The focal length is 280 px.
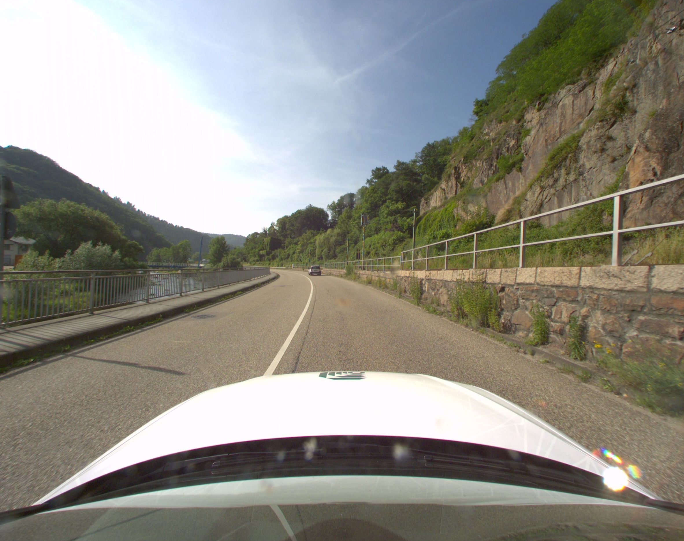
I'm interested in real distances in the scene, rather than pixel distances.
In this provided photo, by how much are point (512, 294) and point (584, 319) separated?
162 centimetres

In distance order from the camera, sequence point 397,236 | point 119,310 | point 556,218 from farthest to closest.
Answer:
point 397,236 → point 556,218 → point 119,310

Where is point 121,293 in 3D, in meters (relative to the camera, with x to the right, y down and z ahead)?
(-7.00, 0.72, 8.80)

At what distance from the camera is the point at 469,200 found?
36464 millimetres

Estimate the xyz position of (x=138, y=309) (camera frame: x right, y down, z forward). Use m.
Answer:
(-6.52, 1.22, 8.89)

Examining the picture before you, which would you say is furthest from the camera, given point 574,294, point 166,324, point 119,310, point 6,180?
point 119,310

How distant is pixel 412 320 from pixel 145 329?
710 centimetres

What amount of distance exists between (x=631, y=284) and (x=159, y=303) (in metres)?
12.4

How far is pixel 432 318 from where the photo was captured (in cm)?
812

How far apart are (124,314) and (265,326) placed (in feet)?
14.0

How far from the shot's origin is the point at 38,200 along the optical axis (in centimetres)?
5225

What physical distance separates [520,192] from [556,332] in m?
22.2

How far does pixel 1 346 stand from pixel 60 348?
30.1 inches

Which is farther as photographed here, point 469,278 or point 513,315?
point 469,278

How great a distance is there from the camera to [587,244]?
14257 mm

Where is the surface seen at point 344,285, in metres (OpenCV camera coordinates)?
(0.24, 1.13, 22.42)

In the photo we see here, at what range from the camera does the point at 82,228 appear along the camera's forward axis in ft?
180

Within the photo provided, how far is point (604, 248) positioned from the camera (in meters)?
13.5

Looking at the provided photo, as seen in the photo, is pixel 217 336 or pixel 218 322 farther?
pixel 218 322

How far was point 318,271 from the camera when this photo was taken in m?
44.8

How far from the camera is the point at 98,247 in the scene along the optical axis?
46.4 m

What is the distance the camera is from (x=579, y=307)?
438 centimetres
